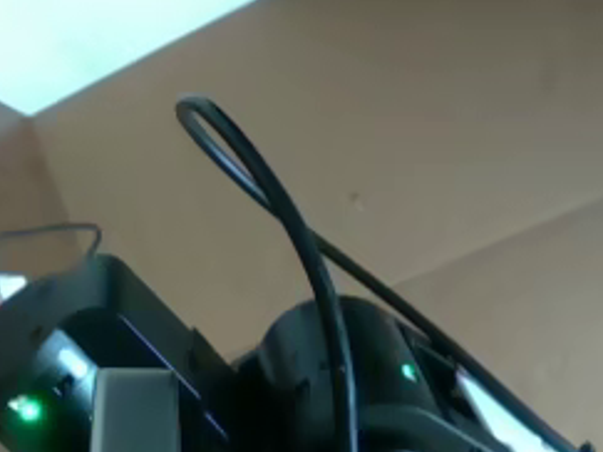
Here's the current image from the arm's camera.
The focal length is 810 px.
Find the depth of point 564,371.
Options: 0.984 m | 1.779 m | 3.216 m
0.984 m
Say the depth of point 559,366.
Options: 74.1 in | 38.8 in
38.8 in
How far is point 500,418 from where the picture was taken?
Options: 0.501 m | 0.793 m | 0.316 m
0.316 m
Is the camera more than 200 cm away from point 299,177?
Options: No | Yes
No
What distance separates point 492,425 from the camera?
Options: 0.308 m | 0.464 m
0.308 m
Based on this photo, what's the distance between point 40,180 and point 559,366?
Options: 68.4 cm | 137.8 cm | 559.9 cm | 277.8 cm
68.4 cm
